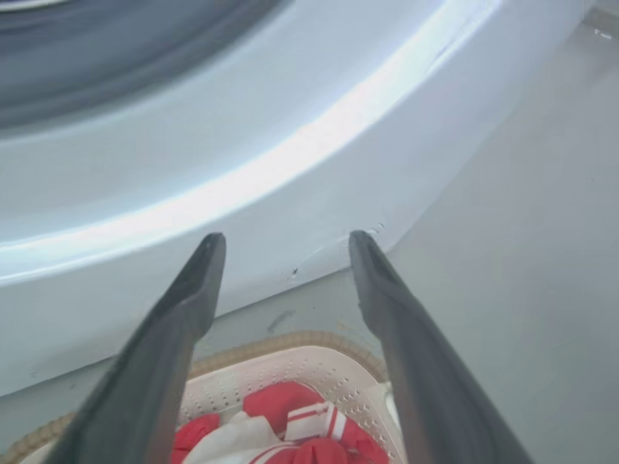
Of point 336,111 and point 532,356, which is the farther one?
point 532,356

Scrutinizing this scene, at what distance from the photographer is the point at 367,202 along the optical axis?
0.276 m

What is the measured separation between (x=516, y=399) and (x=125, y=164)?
0.493 meters

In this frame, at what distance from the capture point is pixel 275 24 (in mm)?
135

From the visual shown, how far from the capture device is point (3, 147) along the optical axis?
0.128 metres

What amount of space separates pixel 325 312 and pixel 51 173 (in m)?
0.338

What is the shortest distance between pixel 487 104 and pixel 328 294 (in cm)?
29.1

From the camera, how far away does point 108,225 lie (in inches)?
7.29

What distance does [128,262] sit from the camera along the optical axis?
203mm

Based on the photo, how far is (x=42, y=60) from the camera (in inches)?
4.49

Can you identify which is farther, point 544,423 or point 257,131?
point 544,423

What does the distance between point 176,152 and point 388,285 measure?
0.140m

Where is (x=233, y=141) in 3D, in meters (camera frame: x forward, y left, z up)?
(0.180, 0.044, 0.052)

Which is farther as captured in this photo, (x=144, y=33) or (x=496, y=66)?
(x=496, y=66)

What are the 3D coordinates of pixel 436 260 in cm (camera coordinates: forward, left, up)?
(48.9, -18.9, -4.3)

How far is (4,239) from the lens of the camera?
16.2 cm

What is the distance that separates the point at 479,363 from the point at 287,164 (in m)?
0.385

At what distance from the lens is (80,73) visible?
0.117 metres

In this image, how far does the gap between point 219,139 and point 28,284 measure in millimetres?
143

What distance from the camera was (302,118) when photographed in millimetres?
186

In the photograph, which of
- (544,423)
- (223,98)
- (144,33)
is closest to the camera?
(144,33)

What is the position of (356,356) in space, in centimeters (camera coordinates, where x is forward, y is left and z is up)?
(26.6, -3.8, -10.3)

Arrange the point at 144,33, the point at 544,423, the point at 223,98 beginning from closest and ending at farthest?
the point at 144,33
the point at 223,98
the point at 544,423
